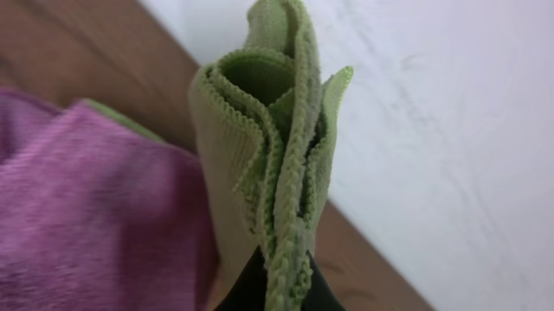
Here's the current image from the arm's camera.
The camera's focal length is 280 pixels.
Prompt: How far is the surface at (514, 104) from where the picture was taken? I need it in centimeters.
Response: 26.0 cm

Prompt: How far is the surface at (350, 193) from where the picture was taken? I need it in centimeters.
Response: 40.3 cm

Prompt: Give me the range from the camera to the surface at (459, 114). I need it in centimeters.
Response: 28.1 cm

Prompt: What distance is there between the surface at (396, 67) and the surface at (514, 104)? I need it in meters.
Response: 0.114 m

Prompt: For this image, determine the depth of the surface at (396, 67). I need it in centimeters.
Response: 26.6 cm

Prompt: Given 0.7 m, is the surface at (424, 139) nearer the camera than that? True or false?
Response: true

